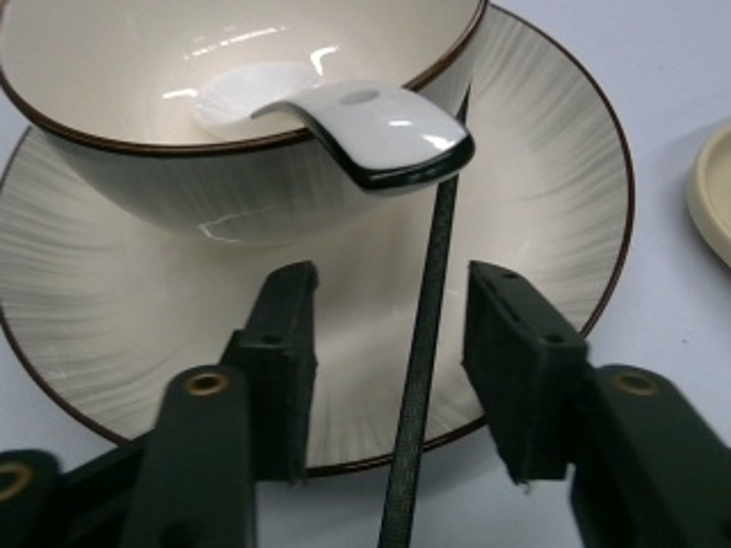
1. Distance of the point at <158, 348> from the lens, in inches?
Roughly 5.4 in from the viewpoint.
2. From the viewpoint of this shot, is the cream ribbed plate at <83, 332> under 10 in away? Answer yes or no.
Yes
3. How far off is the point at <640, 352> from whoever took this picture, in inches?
Depth: 5.6 in.
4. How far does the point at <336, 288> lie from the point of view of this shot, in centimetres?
I'd say 14.8 cm.
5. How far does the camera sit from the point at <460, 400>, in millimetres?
About 106 mm.
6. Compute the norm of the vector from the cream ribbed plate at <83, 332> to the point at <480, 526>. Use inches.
The distance is about 4.5 in.
